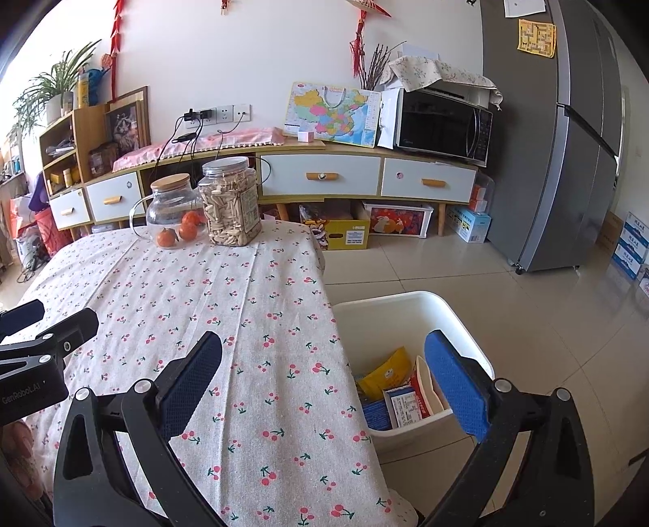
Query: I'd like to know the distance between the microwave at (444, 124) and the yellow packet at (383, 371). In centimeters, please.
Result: around 91.7 cm
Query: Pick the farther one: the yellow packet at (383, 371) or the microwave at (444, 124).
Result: the microwave
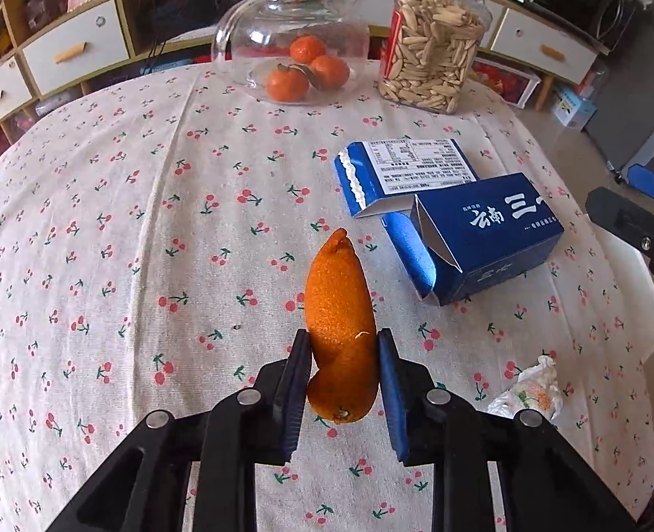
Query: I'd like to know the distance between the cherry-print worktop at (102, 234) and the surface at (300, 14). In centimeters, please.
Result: around 23.5 cm
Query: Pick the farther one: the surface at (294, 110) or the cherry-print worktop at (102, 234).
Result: the surface at (294, 110)
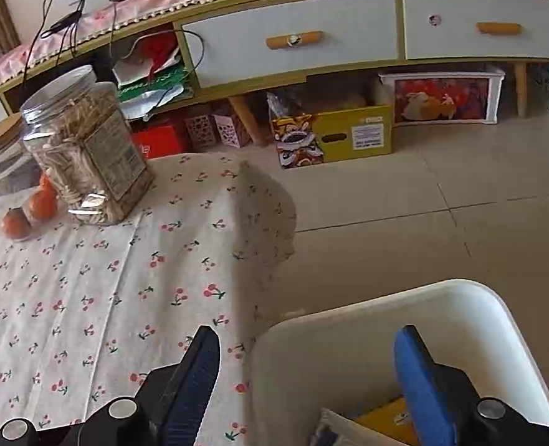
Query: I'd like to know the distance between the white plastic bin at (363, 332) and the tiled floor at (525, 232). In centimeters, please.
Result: around 52.5 cm
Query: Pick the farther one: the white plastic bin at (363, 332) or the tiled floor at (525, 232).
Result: the tiled floor
